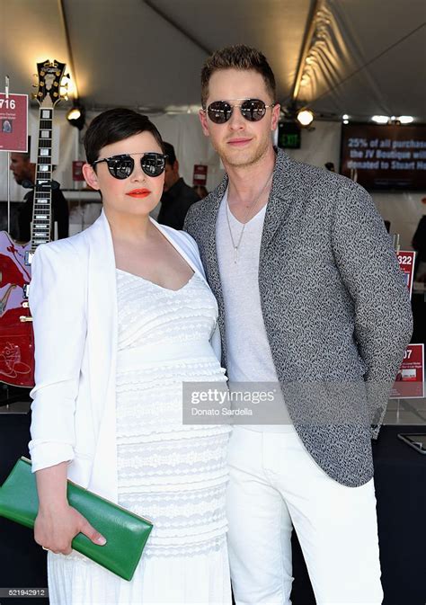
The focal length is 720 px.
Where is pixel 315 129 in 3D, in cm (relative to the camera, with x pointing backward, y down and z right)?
(-877, -211, 125)

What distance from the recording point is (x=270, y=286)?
1.72m

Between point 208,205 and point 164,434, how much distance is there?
70 cm

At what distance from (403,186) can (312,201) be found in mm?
7390

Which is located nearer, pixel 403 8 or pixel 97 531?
pixel 97 531

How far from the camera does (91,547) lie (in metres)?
1.56

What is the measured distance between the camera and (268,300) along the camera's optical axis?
172 centimetres

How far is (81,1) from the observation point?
6.31m

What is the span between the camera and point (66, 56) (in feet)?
23.6

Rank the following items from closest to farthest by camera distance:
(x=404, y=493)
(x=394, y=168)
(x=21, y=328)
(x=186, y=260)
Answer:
(x=186, y=260)
(x=404, y=493)
(x=21, y=328)
(x=394, y=168)

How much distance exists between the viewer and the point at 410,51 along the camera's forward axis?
22.4ft

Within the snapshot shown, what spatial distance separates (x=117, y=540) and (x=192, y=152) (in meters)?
7.18

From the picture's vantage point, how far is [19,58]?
6.95 meters

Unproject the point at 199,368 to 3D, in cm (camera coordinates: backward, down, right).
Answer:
(-166, 15, -3)

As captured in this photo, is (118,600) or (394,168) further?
(394,168)

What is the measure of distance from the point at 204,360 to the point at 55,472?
0.41 m

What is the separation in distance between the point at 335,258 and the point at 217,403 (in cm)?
45

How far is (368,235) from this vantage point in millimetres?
1665

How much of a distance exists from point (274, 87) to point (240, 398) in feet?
2.66

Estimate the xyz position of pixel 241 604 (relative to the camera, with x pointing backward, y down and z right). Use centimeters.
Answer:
(-192, 80, 8)

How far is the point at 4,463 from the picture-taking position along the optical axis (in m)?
2.30

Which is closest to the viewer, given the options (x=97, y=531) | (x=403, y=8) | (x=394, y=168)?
(x=97, y=531)

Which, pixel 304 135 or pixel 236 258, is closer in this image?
pixel 236 258
